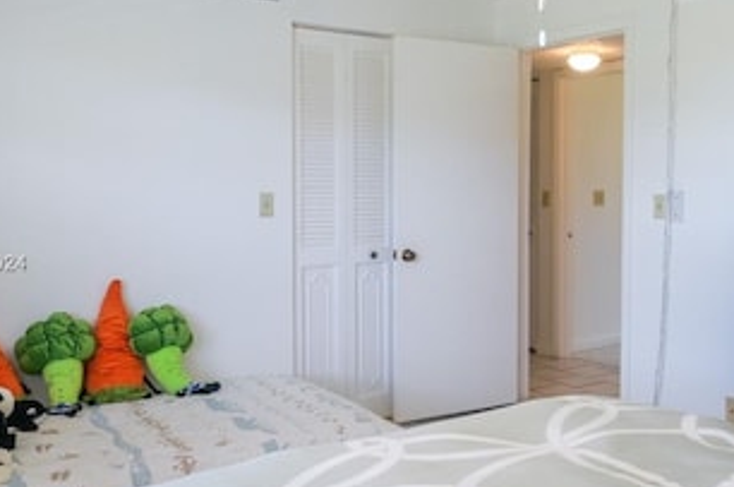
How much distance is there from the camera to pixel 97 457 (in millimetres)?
2686

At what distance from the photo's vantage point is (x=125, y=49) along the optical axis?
362cm

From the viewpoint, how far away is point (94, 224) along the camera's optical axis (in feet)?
11.7

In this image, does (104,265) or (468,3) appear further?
(468,3)

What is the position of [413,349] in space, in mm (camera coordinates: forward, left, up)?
(4223, -246, -537)

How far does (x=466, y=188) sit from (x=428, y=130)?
0.37m

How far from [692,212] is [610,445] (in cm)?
215

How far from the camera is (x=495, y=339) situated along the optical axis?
14.6 feet

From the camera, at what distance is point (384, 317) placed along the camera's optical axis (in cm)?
424

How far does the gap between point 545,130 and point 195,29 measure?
118 inches

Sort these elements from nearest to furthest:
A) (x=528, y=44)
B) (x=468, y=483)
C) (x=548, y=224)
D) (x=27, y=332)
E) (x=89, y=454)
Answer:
(x=468, y=483) → (x=89, y=454) → (x=27, y=332) → (x=528, y=44) → (x=548, y=224)

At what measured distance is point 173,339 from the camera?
359cm

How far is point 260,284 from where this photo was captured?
392 centimetres

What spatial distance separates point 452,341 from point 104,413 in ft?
5.88

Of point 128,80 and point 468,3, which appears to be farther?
point 468,3

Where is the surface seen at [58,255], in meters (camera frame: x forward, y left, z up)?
(3.52, 1.20, -0.05)

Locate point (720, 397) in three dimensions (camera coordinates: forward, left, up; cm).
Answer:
(334, -150, -65)

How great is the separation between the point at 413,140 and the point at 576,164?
2.22m

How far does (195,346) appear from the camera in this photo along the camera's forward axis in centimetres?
379

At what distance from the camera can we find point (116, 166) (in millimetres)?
3619

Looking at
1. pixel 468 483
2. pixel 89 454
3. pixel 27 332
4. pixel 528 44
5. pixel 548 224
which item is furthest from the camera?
pixel 548 224

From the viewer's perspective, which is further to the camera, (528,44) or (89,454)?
(528,44)

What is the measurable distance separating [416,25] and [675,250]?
1770mm
